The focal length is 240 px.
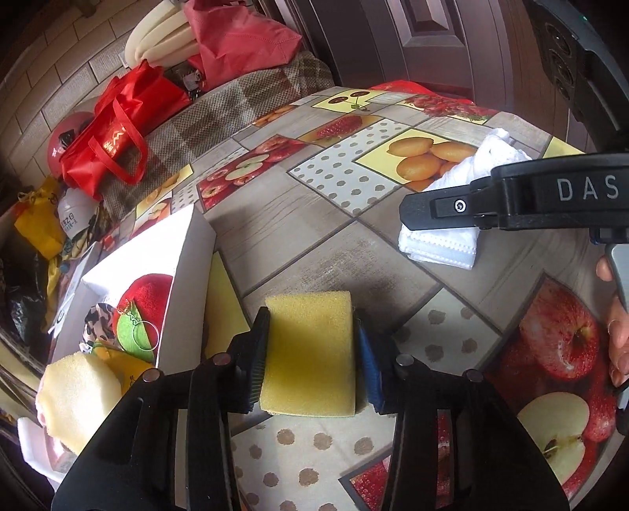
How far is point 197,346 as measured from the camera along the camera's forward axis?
139 millimetres

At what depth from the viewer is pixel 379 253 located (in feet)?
0.50

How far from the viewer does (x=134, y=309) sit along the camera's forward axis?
0.391 ft

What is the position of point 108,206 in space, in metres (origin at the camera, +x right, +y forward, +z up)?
(-0.563, 0.485, 0.141)

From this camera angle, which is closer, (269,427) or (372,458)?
(372,458)

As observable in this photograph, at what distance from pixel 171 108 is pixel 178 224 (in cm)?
49.9

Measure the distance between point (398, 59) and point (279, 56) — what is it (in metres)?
0.36

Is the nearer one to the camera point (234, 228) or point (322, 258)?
point (322, 258)

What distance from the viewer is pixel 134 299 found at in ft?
0.41

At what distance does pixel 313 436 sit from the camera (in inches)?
3.65

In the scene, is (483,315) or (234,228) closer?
(483,315)

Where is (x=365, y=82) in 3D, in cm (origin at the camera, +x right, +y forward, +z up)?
(16.9, 60.6, 55.0)

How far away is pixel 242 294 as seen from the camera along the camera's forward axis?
169 millimetres

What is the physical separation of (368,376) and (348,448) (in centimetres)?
4.3

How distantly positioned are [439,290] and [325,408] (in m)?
0.09

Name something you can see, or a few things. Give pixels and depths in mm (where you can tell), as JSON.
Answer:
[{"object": "white box", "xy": [185, 283], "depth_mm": 151}, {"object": "bench", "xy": [315, 252], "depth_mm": 172}, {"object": "pale sponge", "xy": [79, 397]}, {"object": "red plush", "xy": [148, 299], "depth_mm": 125}, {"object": "yellow sponge", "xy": [309, 356], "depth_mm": 97}]

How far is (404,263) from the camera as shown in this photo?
5.55 inches

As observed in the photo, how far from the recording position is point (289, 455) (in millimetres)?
88
